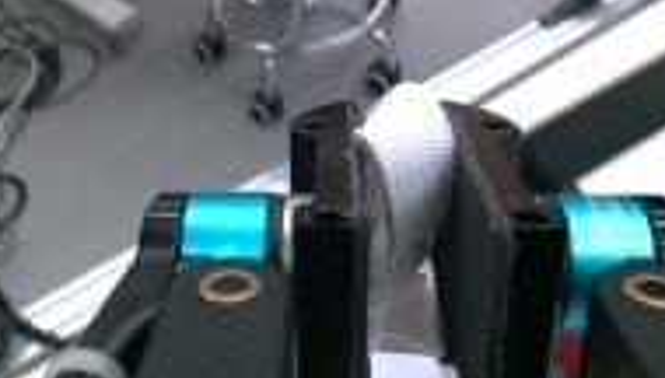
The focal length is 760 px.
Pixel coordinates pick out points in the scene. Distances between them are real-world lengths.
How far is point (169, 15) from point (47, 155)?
1.313ft

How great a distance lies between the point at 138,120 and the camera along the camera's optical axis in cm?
135.8

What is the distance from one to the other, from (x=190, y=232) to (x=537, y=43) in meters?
1.35

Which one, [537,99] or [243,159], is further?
[243,159]

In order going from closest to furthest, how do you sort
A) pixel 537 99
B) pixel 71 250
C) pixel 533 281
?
pixel 533 281
pixel 537 99
pixel 71 250

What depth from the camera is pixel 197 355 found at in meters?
0.06

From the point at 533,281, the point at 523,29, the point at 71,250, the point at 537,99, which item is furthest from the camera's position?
the point at 523,29

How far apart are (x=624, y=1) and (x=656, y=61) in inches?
53.48

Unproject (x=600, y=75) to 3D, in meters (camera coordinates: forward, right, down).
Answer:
(0.436, 0.154, -0.066)

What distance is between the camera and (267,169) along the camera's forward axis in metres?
1.25

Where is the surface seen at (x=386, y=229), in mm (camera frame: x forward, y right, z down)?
(100, 7, 5)

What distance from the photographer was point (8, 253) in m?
1.21

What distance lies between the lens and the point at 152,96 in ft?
4.57

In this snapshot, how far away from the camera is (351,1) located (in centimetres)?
135.9

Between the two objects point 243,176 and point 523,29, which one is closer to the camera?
point 243,176

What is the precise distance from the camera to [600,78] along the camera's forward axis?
433 millimetres

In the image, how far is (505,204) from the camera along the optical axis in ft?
0.27

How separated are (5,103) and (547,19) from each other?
1024 millimetres

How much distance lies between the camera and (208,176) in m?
1.26

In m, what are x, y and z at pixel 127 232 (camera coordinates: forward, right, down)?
(1.211, -0.325, 0.068)

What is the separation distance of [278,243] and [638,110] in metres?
0.10

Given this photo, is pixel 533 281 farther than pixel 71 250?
No
